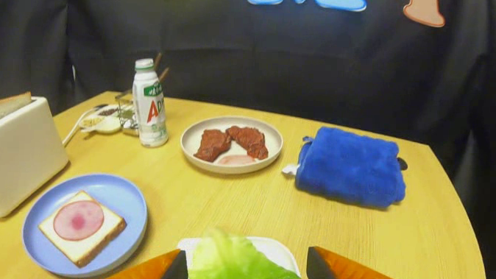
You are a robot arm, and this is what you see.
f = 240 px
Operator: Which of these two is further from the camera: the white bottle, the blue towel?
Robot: the white bottle
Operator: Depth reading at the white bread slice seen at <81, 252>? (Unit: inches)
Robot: about 8.6 inches
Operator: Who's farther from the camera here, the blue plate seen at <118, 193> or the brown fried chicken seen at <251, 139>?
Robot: the brown fried chicken
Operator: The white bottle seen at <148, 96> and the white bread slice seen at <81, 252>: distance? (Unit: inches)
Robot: about 13.6 inches
